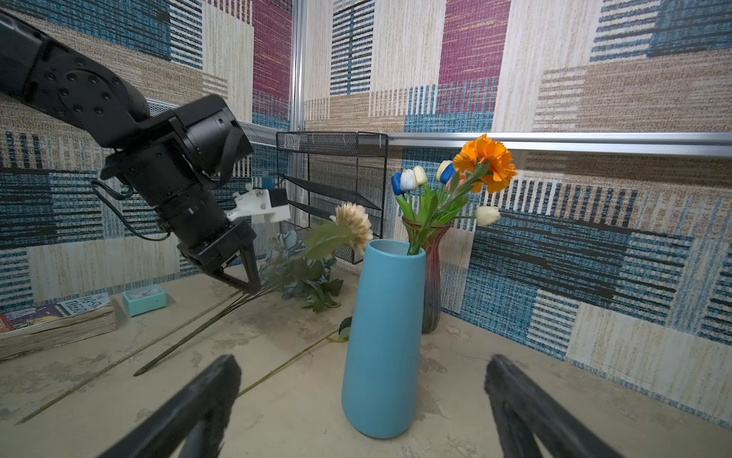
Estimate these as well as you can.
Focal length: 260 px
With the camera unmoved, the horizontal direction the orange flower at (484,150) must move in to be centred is left.
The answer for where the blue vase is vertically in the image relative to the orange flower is down.
